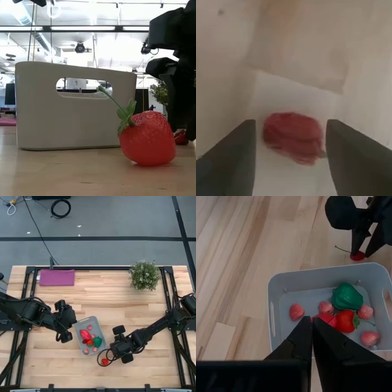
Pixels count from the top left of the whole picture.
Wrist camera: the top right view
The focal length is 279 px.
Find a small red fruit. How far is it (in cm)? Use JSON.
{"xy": [291, 138], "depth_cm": 11.8}
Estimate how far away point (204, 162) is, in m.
0.070
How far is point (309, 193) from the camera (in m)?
0.126
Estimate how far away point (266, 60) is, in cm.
12.0
